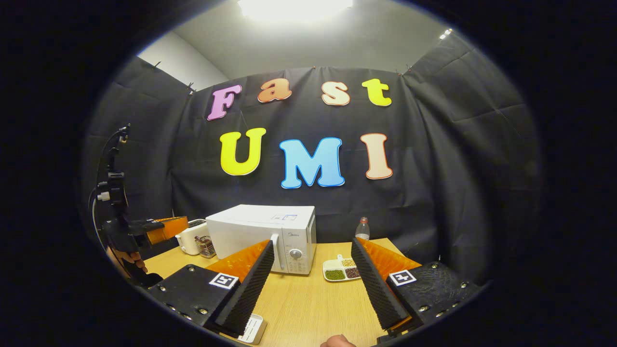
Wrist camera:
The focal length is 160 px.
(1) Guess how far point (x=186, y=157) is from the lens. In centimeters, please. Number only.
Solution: 81.6
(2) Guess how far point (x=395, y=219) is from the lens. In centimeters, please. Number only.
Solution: 75.7
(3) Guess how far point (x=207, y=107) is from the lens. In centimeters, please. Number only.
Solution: 85.9
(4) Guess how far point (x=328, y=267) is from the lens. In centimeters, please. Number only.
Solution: 48.7
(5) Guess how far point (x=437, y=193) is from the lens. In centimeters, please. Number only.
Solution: 66.2
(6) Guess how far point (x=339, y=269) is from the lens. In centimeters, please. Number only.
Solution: 47.0
